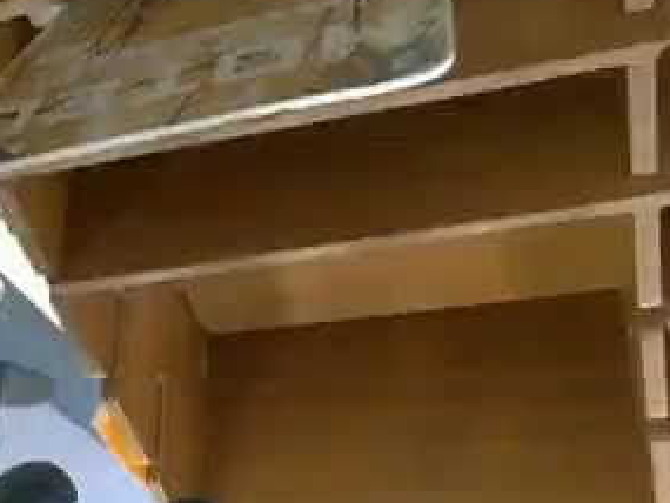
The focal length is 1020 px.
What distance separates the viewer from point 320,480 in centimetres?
23.1

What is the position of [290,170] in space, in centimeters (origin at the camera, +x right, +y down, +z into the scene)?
(-0.8, -1.4, 18.0)

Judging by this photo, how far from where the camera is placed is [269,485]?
9.17 inches

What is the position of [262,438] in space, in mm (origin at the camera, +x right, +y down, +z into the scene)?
(-18, 44, 239)

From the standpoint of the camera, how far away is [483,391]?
0.235 m

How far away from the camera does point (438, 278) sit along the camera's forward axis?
23.9cm

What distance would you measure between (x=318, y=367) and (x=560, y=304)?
5.7 centimetres

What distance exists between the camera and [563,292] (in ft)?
0.793

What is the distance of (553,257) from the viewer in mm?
233

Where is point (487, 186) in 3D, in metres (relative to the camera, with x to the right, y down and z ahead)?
(0.023, -0.010, 0.170)

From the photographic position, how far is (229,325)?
0.829ft

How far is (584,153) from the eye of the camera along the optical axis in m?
0.169

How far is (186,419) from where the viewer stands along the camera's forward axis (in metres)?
0.234
